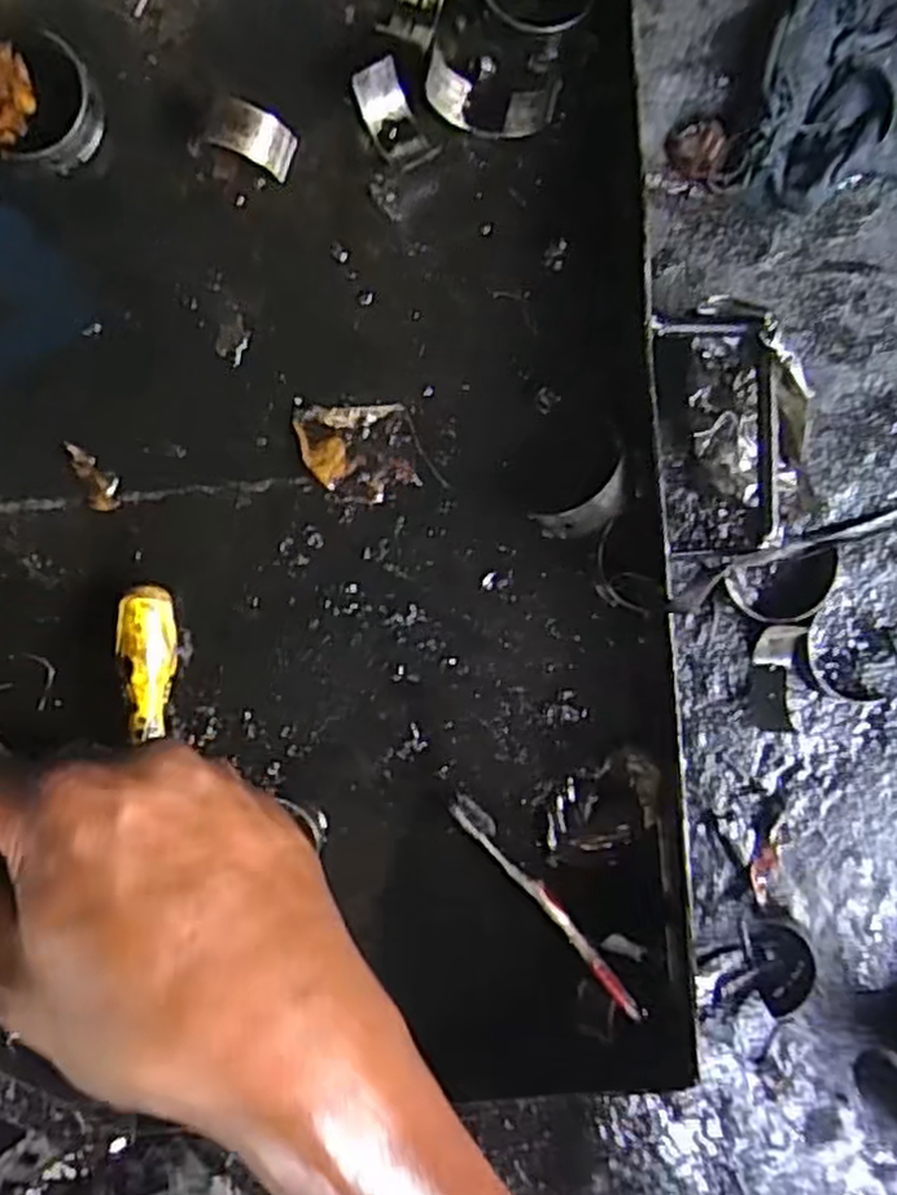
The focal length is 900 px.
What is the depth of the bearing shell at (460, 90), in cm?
49.5
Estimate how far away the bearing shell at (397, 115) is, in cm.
49.5
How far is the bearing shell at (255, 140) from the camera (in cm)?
49.8
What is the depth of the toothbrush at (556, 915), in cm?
53.3
